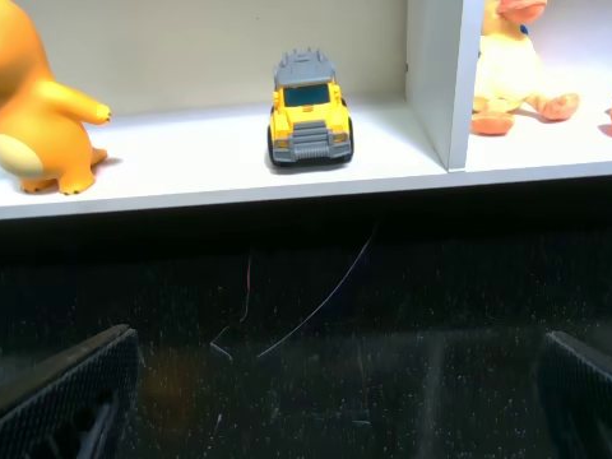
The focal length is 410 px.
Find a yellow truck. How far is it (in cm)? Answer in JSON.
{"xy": [310, 114], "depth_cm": 26.8}
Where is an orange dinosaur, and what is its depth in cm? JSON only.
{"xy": [22, 103], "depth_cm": 27.6}
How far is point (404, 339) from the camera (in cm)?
29.2
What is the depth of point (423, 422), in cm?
23.9
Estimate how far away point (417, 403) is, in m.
0.250
